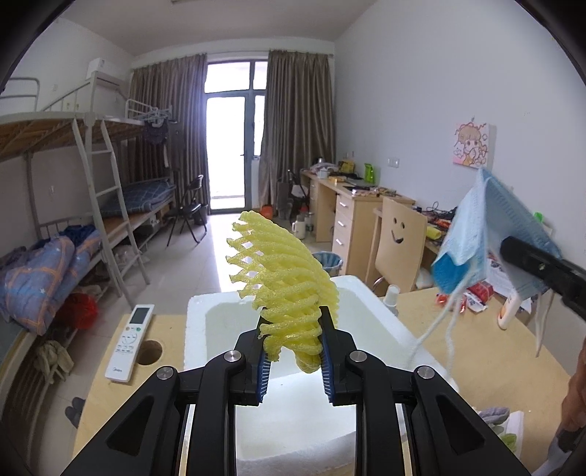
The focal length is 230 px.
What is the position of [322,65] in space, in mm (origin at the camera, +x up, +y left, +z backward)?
(2982, -429, -2605)

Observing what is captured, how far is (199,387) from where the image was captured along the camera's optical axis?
61 millimetres

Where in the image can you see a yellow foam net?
(282, 275)

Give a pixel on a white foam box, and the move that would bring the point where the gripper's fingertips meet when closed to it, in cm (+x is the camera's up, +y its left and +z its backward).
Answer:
[198, 322], offset (-2.1, 7.9, -3.8)

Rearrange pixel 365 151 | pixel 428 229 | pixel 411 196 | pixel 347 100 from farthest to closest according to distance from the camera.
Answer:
pixel 347 100, pixel 365 151, pixel 411 196, pixel 428 229

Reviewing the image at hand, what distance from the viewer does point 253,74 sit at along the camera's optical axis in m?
2.658

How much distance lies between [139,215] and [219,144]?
67.76 inches

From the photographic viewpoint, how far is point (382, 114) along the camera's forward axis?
1.835 meters

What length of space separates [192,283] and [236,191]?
2.142 metres

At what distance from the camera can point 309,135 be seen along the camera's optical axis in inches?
121.99

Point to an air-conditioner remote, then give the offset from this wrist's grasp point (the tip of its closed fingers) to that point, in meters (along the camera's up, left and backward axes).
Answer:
(130, 342), offset (-0.114, 0.278, -0.155)

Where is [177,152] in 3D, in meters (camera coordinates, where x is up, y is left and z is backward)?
(1.473, 1.691, -2.683)

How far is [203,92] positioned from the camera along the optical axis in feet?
8.400

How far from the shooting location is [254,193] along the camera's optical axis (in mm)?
3490

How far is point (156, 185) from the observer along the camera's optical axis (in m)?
2.643

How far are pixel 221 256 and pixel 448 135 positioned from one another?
2.255m

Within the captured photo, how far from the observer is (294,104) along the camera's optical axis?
2.845 meters

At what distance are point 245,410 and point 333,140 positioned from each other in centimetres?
360.0

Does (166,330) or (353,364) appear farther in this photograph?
(166,330)

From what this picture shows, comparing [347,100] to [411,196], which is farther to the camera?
[347,100]

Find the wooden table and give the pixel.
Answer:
(494, 352)
